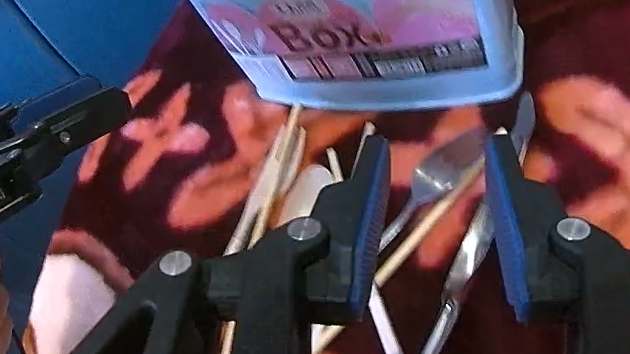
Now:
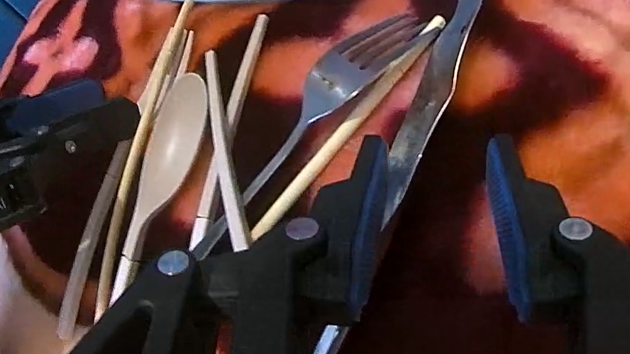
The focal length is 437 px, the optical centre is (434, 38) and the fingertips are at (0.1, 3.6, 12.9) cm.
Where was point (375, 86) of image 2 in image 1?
[461, 180]
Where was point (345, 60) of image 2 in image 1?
[441, 162]
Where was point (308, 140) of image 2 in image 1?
[414, 217]
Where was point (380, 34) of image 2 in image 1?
[463, 143]
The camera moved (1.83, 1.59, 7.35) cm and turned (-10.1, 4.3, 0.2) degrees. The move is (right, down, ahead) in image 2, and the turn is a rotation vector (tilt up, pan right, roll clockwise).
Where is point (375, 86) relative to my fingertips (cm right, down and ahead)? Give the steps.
In image 1: (461, 180)
Lens distortion: small
Without the rotation = (461, 180) rotated by (10.1, -4.3, -0.2) degrees = (428, 98)
Parallax in x = 428 - 375 = 53 px
Pixels from centre = 428 - 434 = -6 px
Depth = (focal length · move right - pixels from centre · move ahead) / parallax = (437 · 1.83 - (-6) · 7.35) / 53 = (799.71 - (-44.1)) / 53 = 843.81 / 53 = 15.9 cm
Right of the camera = (x - centre x) · depth / focal length = (375 - 434) · 15.9 / 437 = -2.1 cm
Down from the camera = (y - centre y) · depth / focal length = (86 - 38) · 15.9 / 437 = 1.7 cm
From the fingertips = (right, down, depth) - fingertips = (-2.1, 1.7, 15.9) - (0.1, 3.6, 12.9) = (-2.2, -1.9, 3.0) cm
Would the fingertips close on that exact spot? no
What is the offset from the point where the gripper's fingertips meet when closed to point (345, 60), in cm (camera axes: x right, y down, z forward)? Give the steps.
In image 1: (441, 162)
Lens distortion: small
Without the rotation = (441, 162) rotated by (10.1, -4.3, -0.2) degrees = (409, 82)
Parallax in x = 409 - 345 = 64 px
Pixels from centre = 409 - 434 = -25 px
Depth = (focal length · move right - pixels from centre · move ahead) / parallax = (437 · 1.83 - (-25) · 7.35) / 64 = (799.71 - (-183.75)) / 64 = 983.46 / 64 = 15.4 cm
Right of the camera = (x - centre x) · depth / focal length = (345 - 434) · 15.4 / 437 = -3.1 cm
Down from the camera = (y - centre y) · depth / focal length = (60 - 38) · 15.4 / 437 = 0.8 cm
From the fingertips = (right, down, depth) - fingertips = (-3.1, 0.8, 15.4) - (0.1, 3.6, 12.9) = (-3.2, -2.8, 2.5) cm
Would the fingertips close on that exact spot? no
